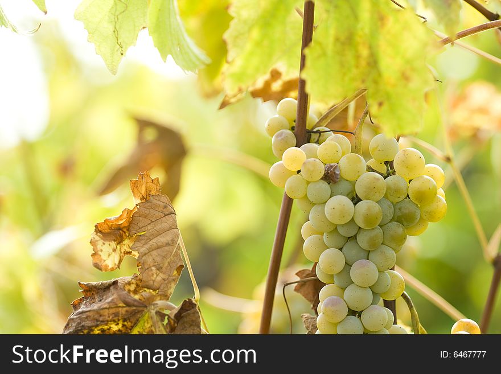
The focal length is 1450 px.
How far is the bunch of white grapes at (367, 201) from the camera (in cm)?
91.2
